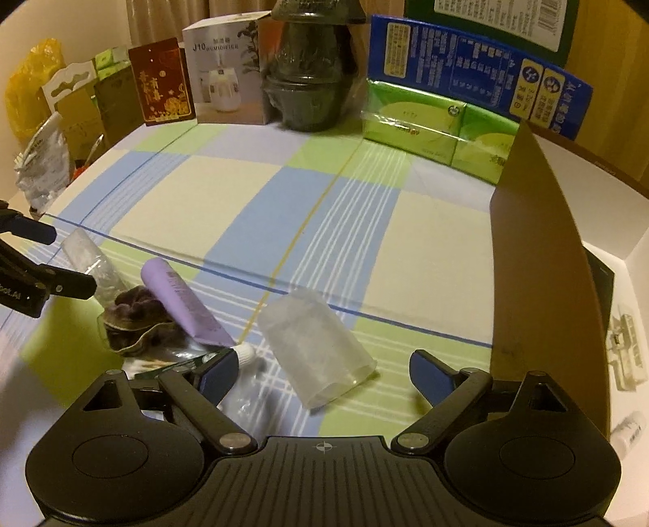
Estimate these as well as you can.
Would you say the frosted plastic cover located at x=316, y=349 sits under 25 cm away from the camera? Yes.
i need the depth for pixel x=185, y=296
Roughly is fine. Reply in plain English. Roughly 21 cm from the viewpoint.
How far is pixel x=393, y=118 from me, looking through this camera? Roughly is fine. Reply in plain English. Approximately 36 cm.
